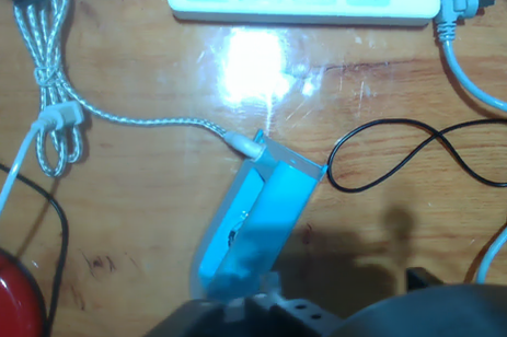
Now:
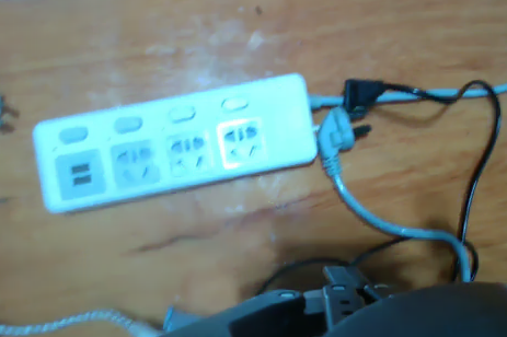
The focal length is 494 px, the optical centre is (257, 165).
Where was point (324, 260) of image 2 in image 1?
[413, 124]
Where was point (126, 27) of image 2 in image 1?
out of view
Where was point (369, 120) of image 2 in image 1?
[489, 0]
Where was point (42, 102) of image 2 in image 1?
out of view
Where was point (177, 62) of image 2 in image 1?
out of view
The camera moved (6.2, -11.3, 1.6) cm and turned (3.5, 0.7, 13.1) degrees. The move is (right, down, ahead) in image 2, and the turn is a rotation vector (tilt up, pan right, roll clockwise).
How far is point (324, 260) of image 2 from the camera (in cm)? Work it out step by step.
Same point in image 1: (413, 124)
Lens distortion: small
Corrected for the turn = (413, 124) rotated by (-3.5, -0.7, -13.1) degrees = (396, 121)
Shift in y = 121 - 260 = -139 px
Pixels from centre = 121 - 165 = -44 px
Depth = (focal length × move down - pixels from centre × move ahead) / shift = (494 × (-11.3) - (-44) × 1.6) / (-139) = (-5582.2 - (-70.4)) / (-139) = -5511.8 / (-139) = 39.7 cm
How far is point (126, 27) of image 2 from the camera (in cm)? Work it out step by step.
Same point in image 1: out of view, so can't triangulate
Depth ≈ 40.1 cm
